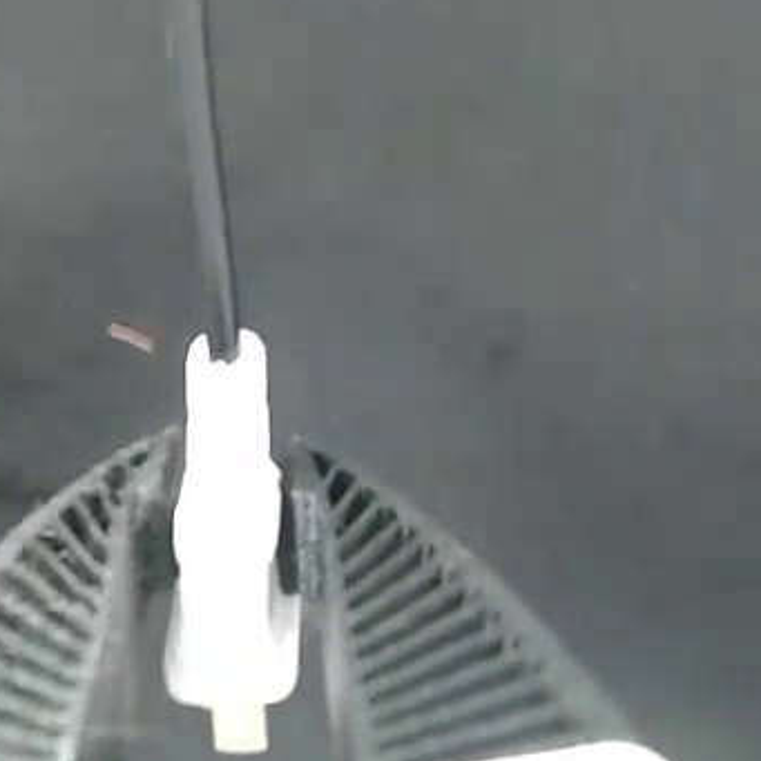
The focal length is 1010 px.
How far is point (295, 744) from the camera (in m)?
0.237
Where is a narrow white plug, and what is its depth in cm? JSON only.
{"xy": [224, 480], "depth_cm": 11.7}
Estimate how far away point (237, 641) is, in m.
0.119
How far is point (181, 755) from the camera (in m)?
0.233
